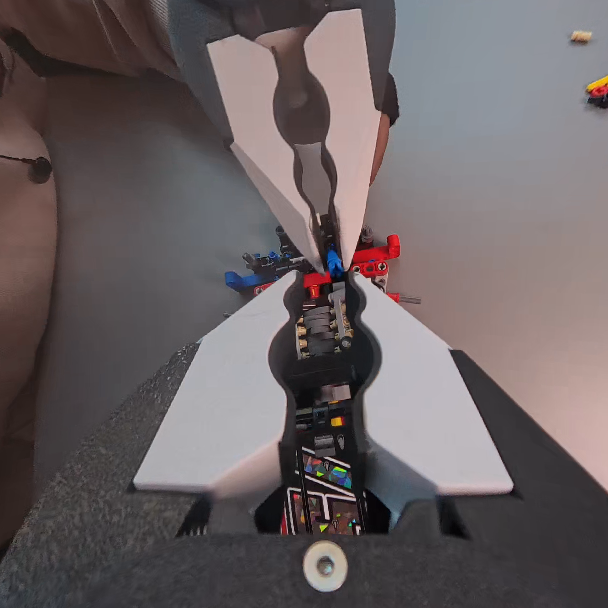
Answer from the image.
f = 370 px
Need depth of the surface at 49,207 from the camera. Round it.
It's 31 cm away.
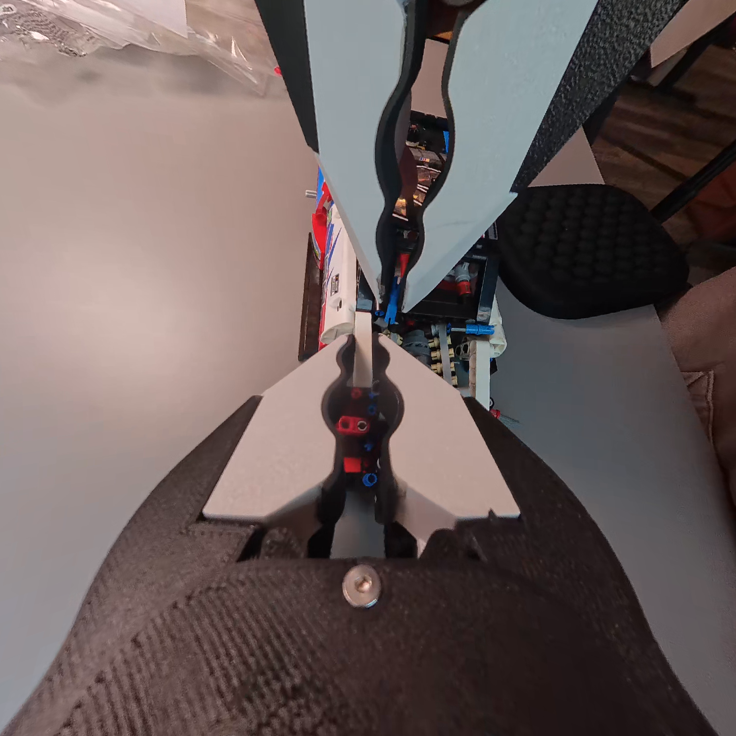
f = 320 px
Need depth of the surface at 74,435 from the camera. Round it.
It's 15 cm away.
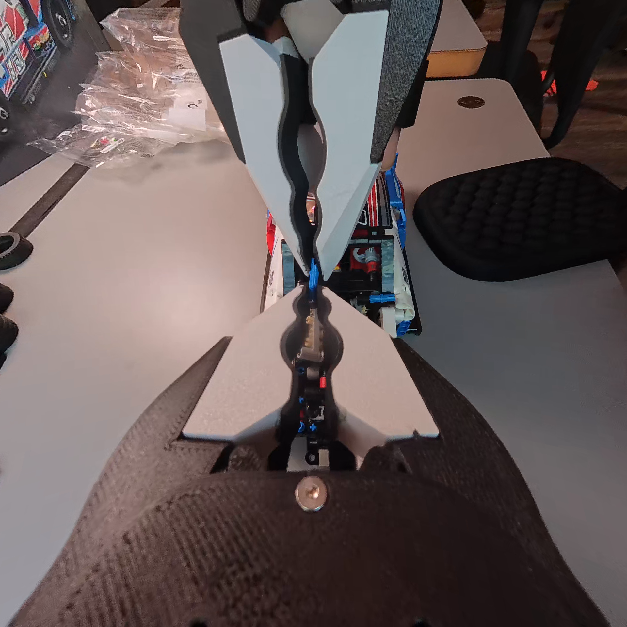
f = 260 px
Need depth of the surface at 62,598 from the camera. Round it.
It's 4 cm away.
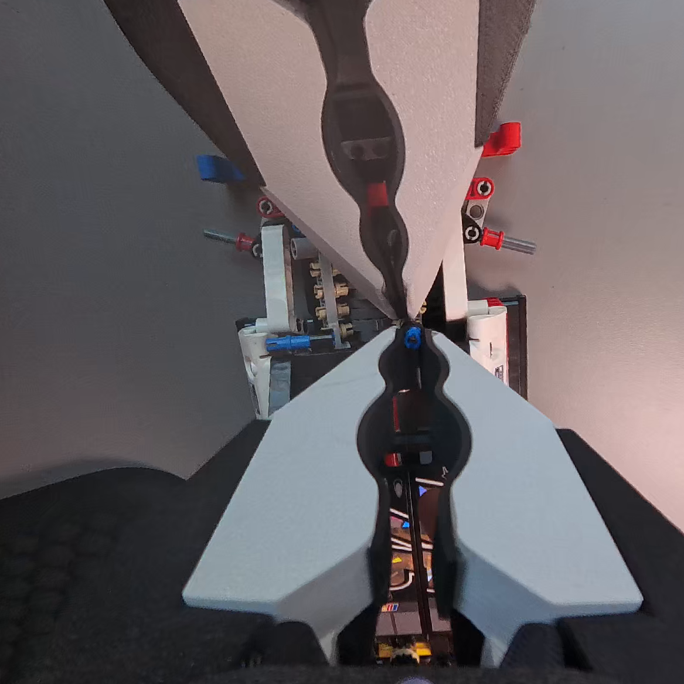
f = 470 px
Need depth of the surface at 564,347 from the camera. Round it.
It's 20 cm away.
